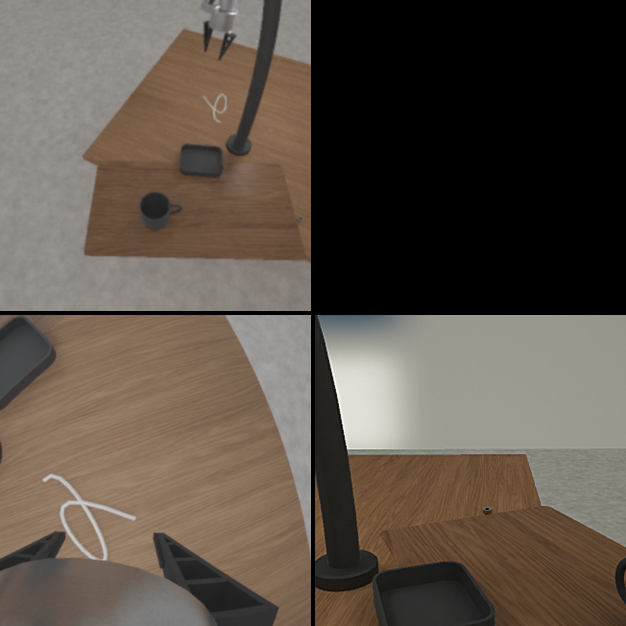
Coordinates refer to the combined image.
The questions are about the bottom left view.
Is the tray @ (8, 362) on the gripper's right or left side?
To line up with the tray @ (8, 362), the gripper must shift left.
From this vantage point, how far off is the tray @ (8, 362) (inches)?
Measured from the camera, the tray @ (8, 362) is 15.7 in away.
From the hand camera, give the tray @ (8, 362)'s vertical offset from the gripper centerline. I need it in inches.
Aligning the fingers with the tray @ (8, 362), as seen in the wrist camera, takes a vertical move of 7.5 in up.
